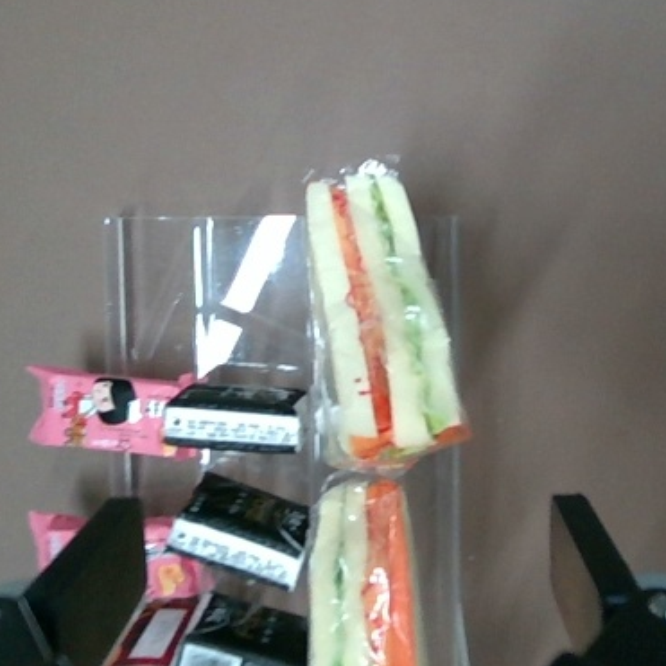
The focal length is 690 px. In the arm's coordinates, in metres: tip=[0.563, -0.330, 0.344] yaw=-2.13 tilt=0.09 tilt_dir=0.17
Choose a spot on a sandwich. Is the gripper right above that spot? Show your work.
Sandwich: at (379, 329)
Going straight down, the gripper lands at: (391, 387)
Gap right in the image ~ -0.006 m
Gap up in the image ~ 0.020 m
Image right, in the arm's axes = (cos(yaw), sin(yaw)) = (cos(-2.13), sin(-2.13)) = (-0.531, -0.848)
Image up, in the arm's axes = (-sin(yaw), cos(yaw)) = (0.848, -0.531)
Move = gap right * image right + gap up * image up = -0.006 * (-0.531, -0.848) + 0.020 * (0.848, -0.531) = (0.020, -0.006) m
New position = tip + move = (0.563, -0.330) + (0.020, -0.006) = (0.583, -0.336) m
Distance to move = sqrt(0.020**2 + (-0.006)**2) = 0.021 m
Lined up (within 0.02 m)? 0.021 >= 0.02, so no
